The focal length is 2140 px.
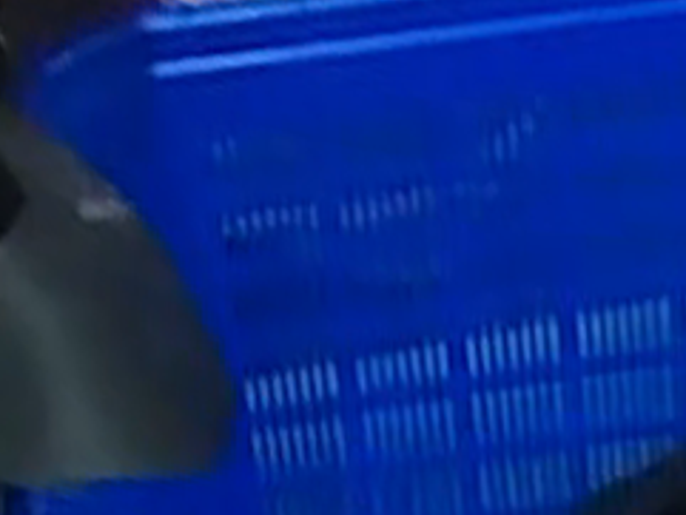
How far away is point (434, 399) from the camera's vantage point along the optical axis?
1.221 meters

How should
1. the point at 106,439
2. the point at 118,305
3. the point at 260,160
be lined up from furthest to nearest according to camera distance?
1. the point at 260,160
2. the point at 118,305
3. the point at 106,439

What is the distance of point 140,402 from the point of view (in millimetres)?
720

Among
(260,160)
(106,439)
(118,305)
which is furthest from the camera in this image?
(260,160)

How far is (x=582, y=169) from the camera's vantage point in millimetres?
1166

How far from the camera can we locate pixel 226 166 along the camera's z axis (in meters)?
1.143

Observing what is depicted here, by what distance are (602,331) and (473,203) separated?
113mm

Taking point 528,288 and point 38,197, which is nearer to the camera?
point 38,197

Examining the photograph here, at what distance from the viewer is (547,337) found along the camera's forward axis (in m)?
1.213

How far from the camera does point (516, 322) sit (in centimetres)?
121.0

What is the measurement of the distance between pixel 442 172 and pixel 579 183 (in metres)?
0.077

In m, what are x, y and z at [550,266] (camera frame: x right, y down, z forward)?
(0.116, 0.005, 1.195)

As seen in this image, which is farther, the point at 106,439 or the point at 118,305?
the point at 118,305

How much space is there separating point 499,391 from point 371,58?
0.221 m

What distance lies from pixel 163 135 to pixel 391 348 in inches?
7.38

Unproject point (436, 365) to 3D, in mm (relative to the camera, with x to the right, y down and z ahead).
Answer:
(53, 61, 1218)

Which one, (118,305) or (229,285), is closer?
(118,305)

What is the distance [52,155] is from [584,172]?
0.471 metres

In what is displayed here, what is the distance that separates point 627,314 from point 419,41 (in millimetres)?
217

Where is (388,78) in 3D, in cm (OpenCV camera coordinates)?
(2.4, -9.4, 112.2)

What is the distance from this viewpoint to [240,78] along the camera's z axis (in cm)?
111.6

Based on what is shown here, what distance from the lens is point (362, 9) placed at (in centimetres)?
110.6

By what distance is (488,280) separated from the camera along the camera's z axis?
3.947 ft
